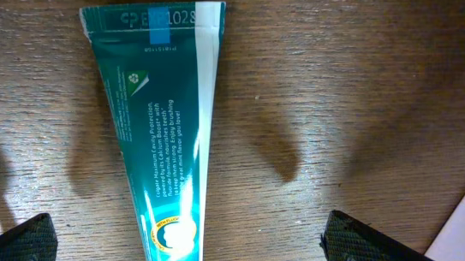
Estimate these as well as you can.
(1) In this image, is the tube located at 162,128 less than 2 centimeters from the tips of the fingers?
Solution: Nope.
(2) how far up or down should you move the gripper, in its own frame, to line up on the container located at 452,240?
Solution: Down 2.2 centimeters.
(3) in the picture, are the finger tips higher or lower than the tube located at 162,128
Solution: Lower.
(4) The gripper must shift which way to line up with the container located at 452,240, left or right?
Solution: Right.
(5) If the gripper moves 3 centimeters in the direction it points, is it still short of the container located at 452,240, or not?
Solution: Nope.
